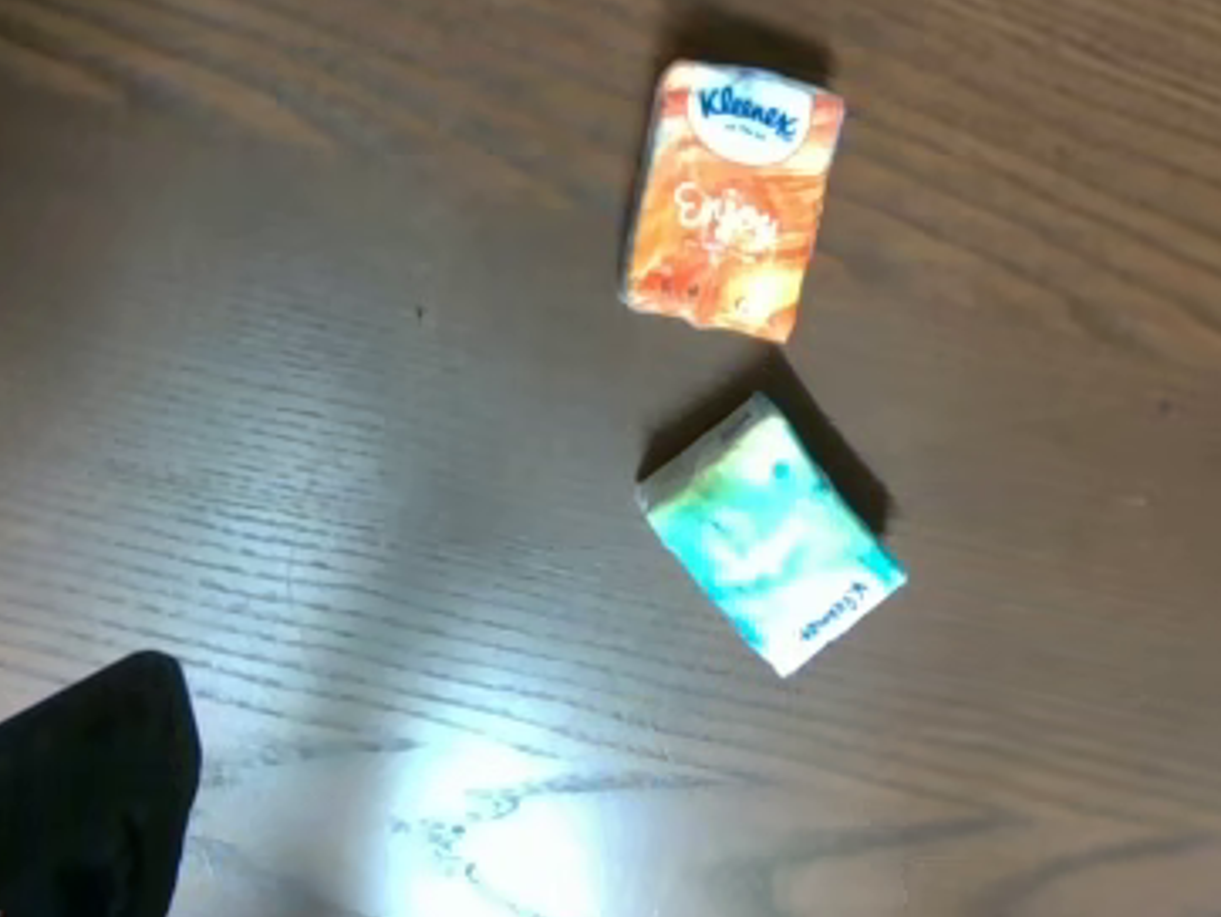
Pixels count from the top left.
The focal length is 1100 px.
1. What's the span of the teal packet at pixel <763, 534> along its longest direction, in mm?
75 millimetres
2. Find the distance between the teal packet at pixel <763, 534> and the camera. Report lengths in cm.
33.2 centimetres
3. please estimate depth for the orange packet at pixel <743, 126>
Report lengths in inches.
12.2 inches
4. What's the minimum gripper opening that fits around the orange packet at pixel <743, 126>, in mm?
52 millimetres
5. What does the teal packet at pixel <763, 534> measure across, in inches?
2.0 inches
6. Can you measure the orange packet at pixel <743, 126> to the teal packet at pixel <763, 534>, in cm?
12.2 centimetres
